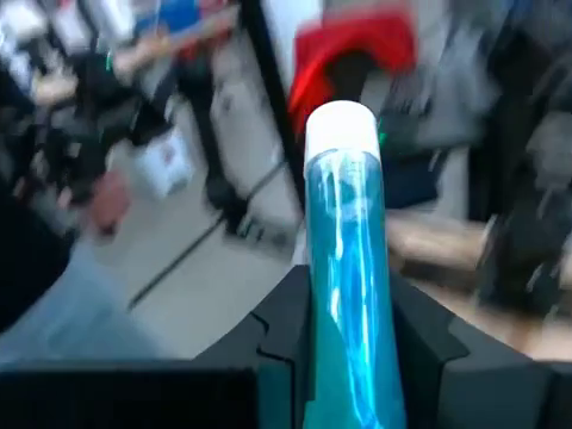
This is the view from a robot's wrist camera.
**Question:** The spot at pixel column 107, row 349 — depth? Tell me briefly.
**Answer:** The spot at pixel column 107, row 349 has a depth from the camera of 0.921 m.

**Question:** The spot at pixel column 194, row 311 — depth? Tell me briefly.
**Answer:** The spot at pixel column 194, row 311 has a depth from the camera of 1.989 m.

**Question:** The spot at pixel column 436, row 263 — depth? Tell me briefly.
**Answer:** The spot at pixel column 436, row 263 has a depth from the camera of 0.710 m.

**Question:** The spot at pixel column 365, row 353 — depth? Tell me briefly.
**Answer:** The spot at pixel column 365, row 353 has a depth from the camera of 0.074 m.

**Question:** The spot at pixel column 275, row 41 — depth? Tell me briefly.
**Answer:** The spot at pixel column 275, row 41 has a depth from the camera of 0.573 m.

**Question:** The spot at pixel column 171, row 221 — depth? Tell me briefly.
**Answer:** The spot at pixel column 171, row 221 has a depth from the camera of 2.798 m.

**Question:** How far into the scene is the spot at pixel column 185, row 305, counting from the camera? Tell me briefly.
**Answer:** The depth of the spot at pixel column 185, row 305 is 2.041 m.

